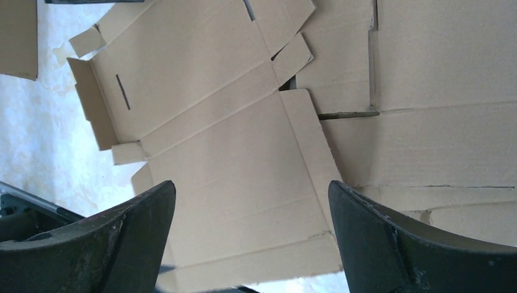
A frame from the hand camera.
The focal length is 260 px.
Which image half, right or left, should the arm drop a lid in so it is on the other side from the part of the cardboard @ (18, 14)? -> right
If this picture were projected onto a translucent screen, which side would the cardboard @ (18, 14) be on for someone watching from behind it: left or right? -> right
